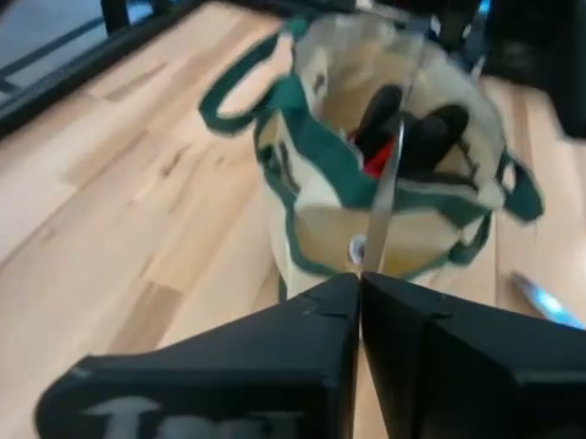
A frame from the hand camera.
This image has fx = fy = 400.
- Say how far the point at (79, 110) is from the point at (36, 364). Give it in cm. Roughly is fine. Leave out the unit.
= 26
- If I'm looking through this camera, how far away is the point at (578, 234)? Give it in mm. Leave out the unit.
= 355
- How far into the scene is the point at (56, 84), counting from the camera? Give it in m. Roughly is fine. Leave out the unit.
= 0.41
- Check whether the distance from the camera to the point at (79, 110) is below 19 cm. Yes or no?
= No
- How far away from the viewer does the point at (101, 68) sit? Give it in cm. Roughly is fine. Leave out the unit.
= 46
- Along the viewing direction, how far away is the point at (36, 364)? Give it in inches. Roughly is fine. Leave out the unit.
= 10
